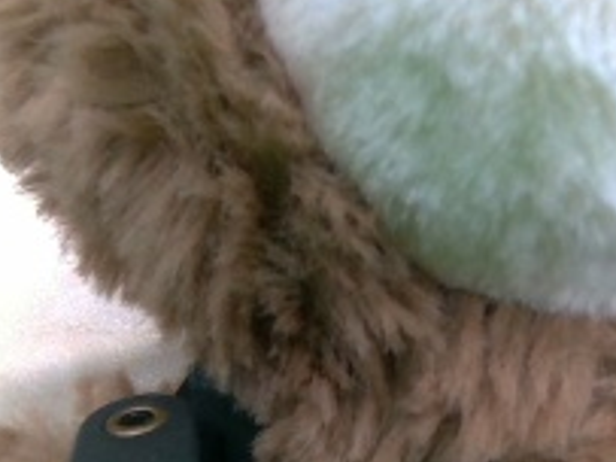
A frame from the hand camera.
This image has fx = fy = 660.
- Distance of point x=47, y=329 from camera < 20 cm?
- yep
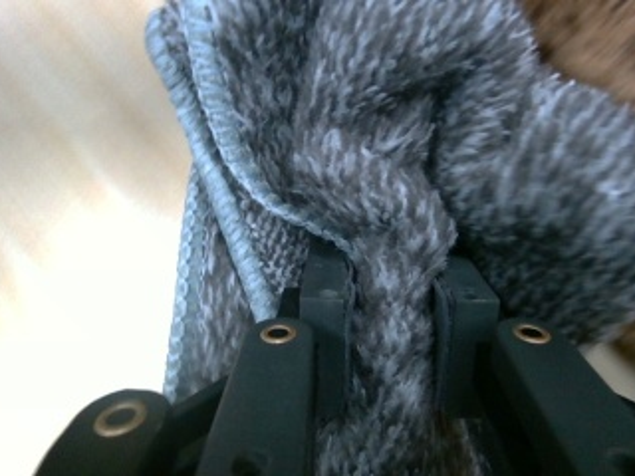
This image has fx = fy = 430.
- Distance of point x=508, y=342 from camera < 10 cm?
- yep
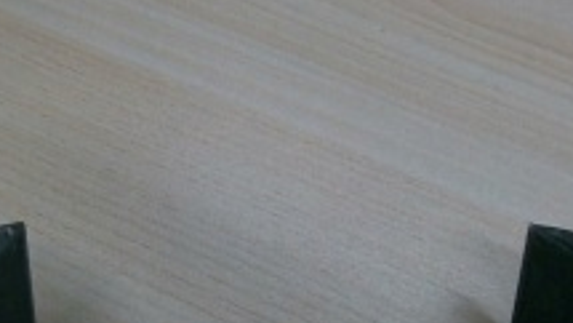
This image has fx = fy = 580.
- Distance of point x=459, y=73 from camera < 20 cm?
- yep
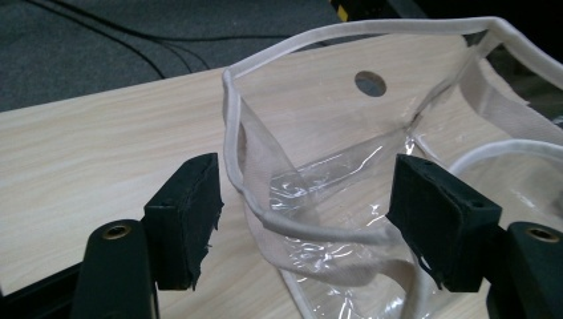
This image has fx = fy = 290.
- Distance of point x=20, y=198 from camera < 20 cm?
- nope
